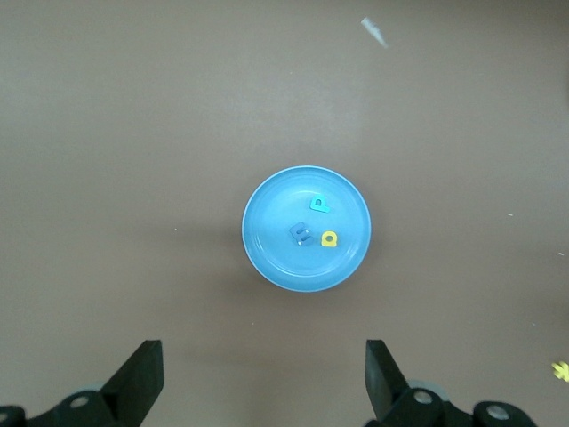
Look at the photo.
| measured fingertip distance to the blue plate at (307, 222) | 39cm |
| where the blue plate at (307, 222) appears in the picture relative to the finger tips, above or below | above |
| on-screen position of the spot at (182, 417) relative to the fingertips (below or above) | below |
